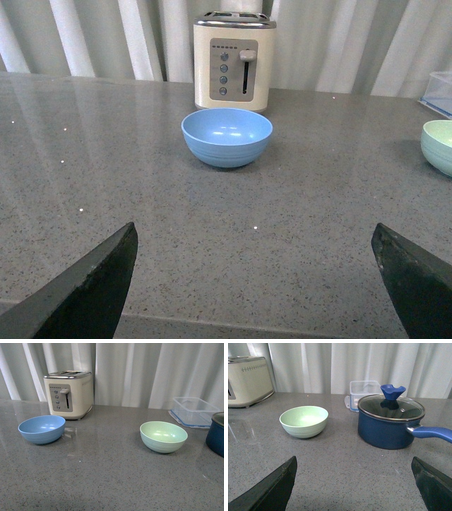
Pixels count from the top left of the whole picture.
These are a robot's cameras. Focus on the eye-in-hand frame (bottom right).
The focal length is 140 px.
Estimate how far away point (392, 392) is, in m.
0.324
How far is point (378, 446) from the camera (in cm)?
35.0
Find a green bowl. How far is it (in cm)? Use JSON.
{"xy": [304, 421], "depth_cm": 44.3}
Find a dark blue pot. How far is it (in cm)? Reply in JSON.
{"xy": [389, 424], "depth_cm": 30.5}
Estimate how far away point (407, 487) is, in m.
0.257
